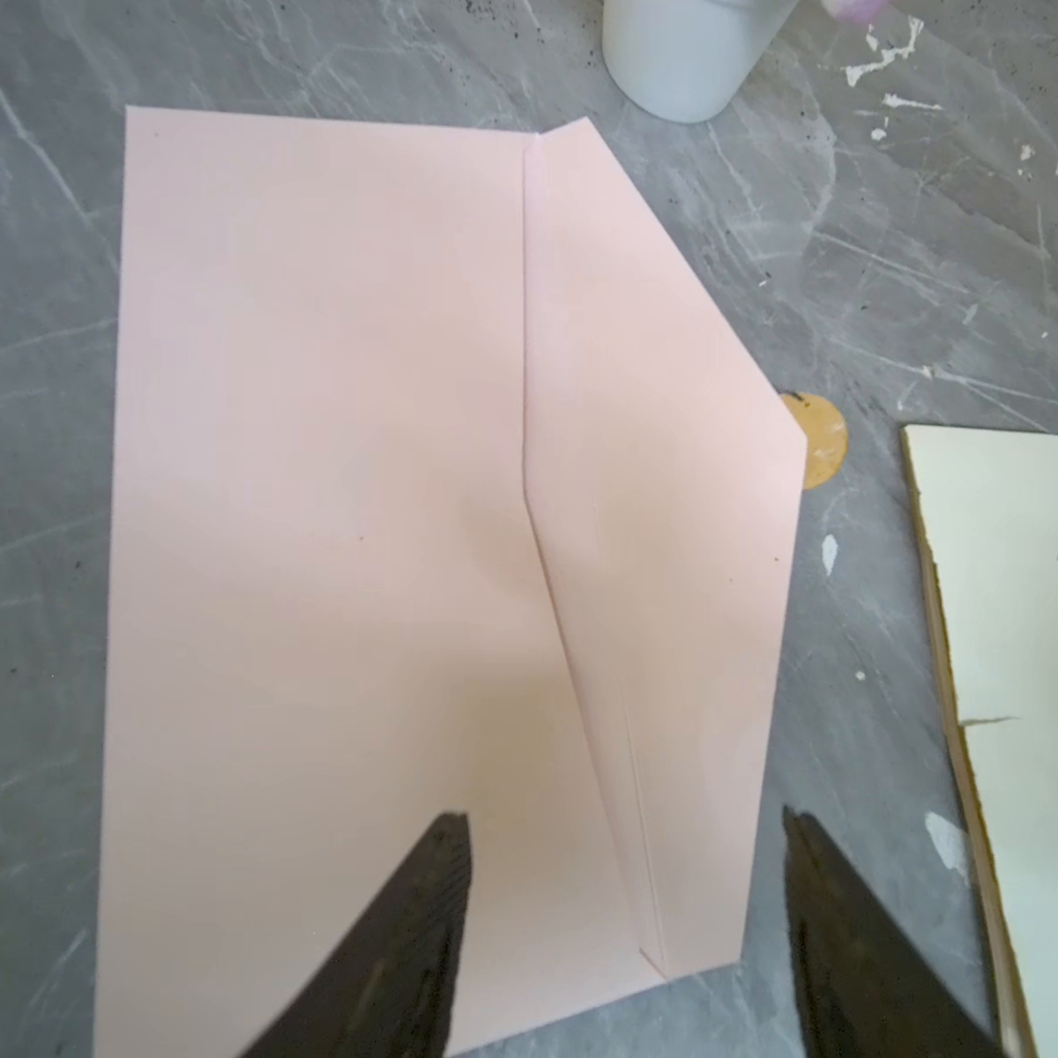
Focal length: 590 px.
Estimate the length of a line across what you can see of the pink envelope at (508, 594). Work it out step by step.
Real size: about 15.2 cm
Endpoints: (111, 581), (784, 604)
Apparent size = sqrt((784 - 111)^2 + (604 - 581)^2) = 673 px
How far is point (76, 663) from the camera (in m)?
0.123
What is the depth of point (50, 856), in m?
0.114
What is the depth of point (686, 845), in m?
0.143
